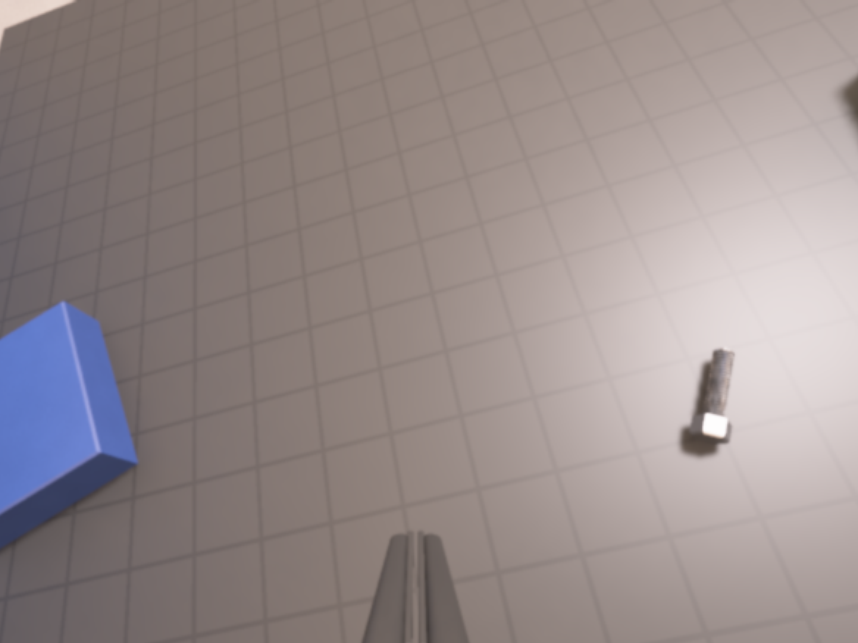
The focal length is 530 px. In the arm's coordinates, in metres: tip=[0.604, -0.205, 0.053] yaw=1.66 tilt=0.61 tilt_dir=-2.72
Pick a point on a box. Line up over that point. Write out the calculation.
Box: at (28, 430)
Spot straight below the gripper: (466, 563)
Error right in the picture ≈ -0.157 m
Error up in the picture ≈ 0.045 m
Picture right, in the arm's axes = (cos(yaw), sin(yaw)) = (cos(1.66), sin(1.66)) = (-0.089, 0.996)
Picture up, in the arm's axes = (-sin(yaw), cos(yaw)) = (-0.996, -0.089)
Move = error right × picture right + error up × picture up = -0.157 × (-0.089, 0.996) + 0.045 × (-0.996, -0.089) = (-0.031, -0.160) m
New position = tip + move = (0.604, -0.205) + (-0.031, -0.160) = (0.573, -0.365) m
Length of the move = √((-0.031)² + (-0.160)²) = 0.163 m
Lined up before the move (within 0.02 m)? 0.163 ≥ 0.02, so no
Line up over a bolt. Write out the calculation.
Bolt: at (714, 401)
Spot straight below the gripper: (466, 563)
Error right in the picture ≈ 0.076 m
Error up in the picture ≈ 0.043 m
Picture right, in the arm's axes = (cos(yaw), sin(yaw)) = (cos(1.66), sin(1.66)) = (-0.089, 0.996)
Picture up, in the arm's axes = (-sin(yaw), cos(yaw)) = (-0.996, -0.089)
Move = error right × picture right + error up × picture up = 0.076 × (-0.089, 0.996) + 0.043 × (-0.996, -0.089) = (-0.050, 0.072) m
New position = tip + move = (0.604, -0.205) + (-0.050, 0.072) = (0.554, -0.133) m
Length of the move = √((-0.050)² + 0.072²) = 0.088 m
Lined up before the move (within 0.02 m)? 0.088 ≥ 0.02, so no
